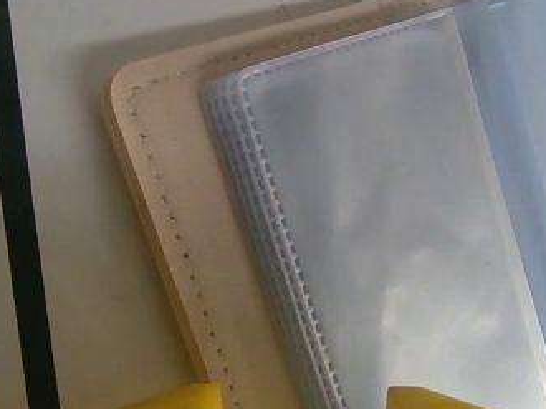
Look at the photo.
(1) I need the actual distance from the spot at (23,227) to the spot at (78,176), not the on-screen one. Tell me briefly.
Solution: I get 1.0 cm.
(2) Depth reading at the spot at (38,317)? Tell me briefly.
Solution: The depth is 8.8 cm.
(3) Looking at this photo, what's the depth of the spot at (78,176)? Tell me briefly.
Solution: 9.1 cm, roughly.
(4) The spot at (23,227) vs the spot at (450,259), which is nearer the lens? Tell me briefly.
Solution: I'd say the spot at (23,227).
(5) the depth at the spot at (141,216)? Tell me briefly.
Solution: Depth: 9.7 cm.
